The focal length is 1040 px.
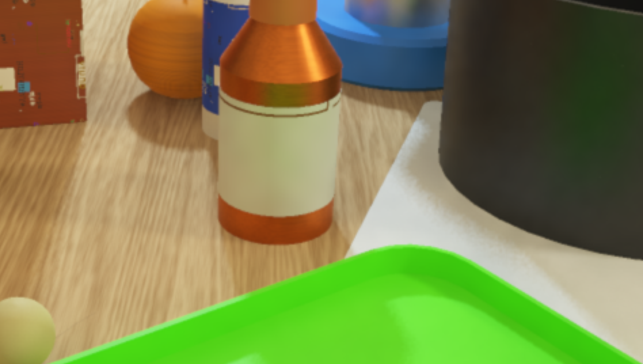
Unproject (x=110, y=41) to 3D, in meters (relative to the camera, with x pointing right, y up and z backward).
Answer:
(-0.147, 0.098, -0.716)

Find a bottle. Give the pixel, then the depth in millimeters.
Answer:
[278,118], 447 millimeters

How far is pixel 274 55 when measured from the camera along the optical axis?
1.449ft

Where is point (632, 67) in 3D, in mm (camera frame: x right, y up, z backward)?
(132, 49, -441)

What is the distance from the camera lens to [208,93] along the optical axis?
0.569 meters

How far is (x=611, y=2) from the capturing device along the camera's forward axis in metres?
0.622

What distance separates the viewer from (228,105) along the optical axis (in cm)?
45.6

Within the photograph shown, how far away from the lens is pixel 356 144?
58.1 centimetres

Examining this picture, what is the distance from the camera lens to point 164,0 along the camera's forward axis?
0.601 metres

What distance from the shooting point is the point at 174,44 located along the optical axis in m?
0.589

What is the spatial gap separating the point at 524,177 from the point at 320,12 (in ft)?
0.794

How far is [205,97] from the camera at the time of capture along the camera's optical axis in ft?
1.881

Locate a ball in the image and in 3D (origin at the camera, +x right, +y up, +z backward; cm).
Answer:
(16, 336), at (-10.7, -5.4, -36.5)
